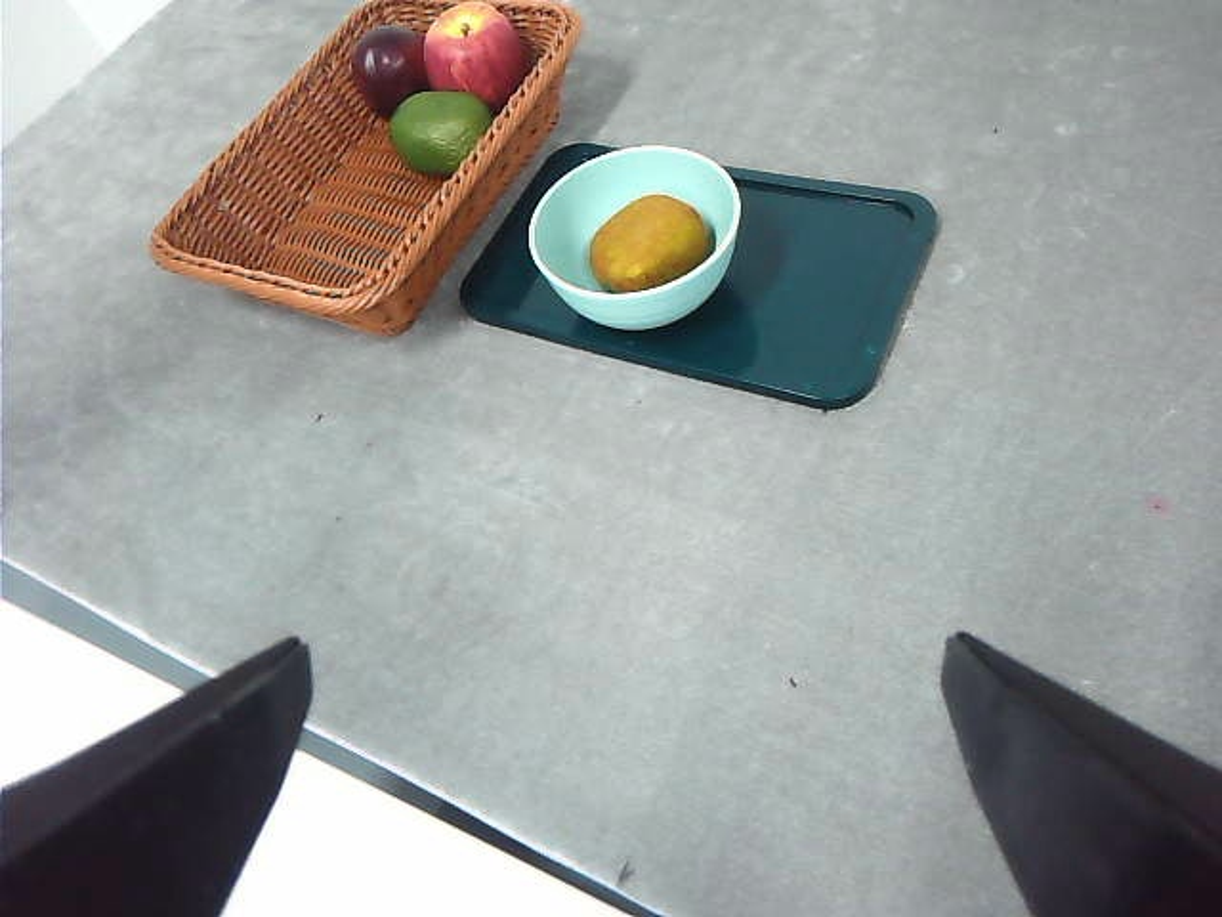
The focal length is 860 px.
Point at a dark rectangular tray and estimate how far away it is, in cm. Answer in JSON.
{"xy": [799, 323], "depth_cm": 49.2}
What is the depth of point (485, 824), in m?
0.38
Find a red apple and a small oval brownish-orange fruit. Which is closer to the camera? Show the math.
Red apple: pixel (472, 46), depth ≈ 57.6 cm
Small oval brownish-orange fruit: pixel (659, 237), depth ≈ 48.8 cm
Depths: 48.8 < 57.6
Closer: small oval brownish-orange fruit
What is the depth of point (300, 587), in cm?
46.2
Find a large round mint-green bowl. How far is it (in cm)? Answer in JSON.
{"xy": [621, 176], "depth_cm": 51.7}
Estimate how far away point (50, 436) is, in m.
0.56
